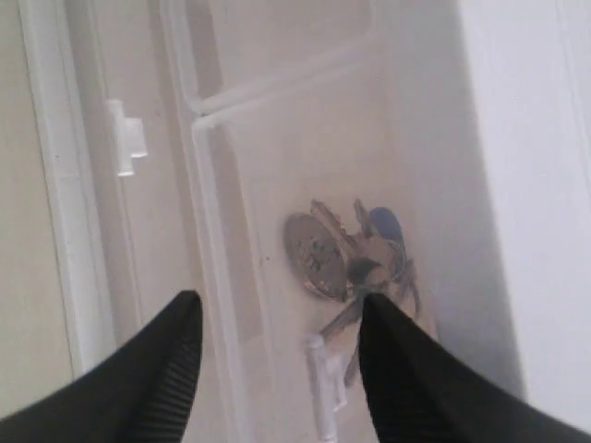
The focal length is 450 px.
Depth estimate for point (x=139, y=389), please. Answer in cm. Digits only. 7.2
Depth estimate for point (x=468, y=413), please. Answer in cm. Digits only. 6.7
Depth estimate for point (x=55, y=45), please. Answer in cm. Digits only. 27.0
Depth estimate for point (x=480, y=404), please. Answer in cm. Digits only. 7.0
